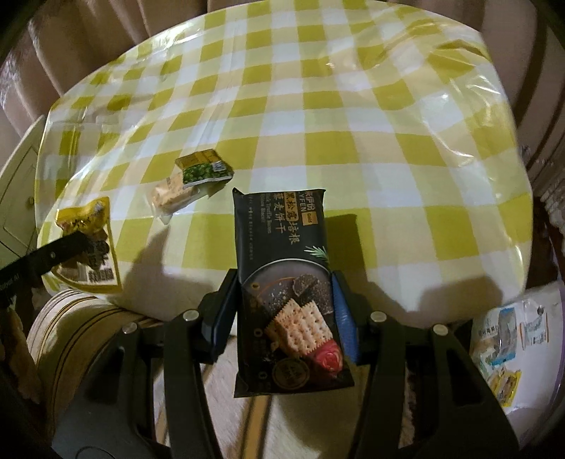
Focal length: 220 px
the spot at <202, 62> depth (cm):
36
the spot at <363, 185> depth (cm):
20
lens-to-spot at <403, 321> distance (cm):
13
the spot at <281, 67> camera distance (cm):
33
deeper of the spot at <129, 113> and the spot at <410, 70>:
spot at <129, 113>
Euclidean distance the spot at <129, 113> to the spot at <198, 55> (cm):
21
the spot at <198, 55> depth estimate (cm):
36
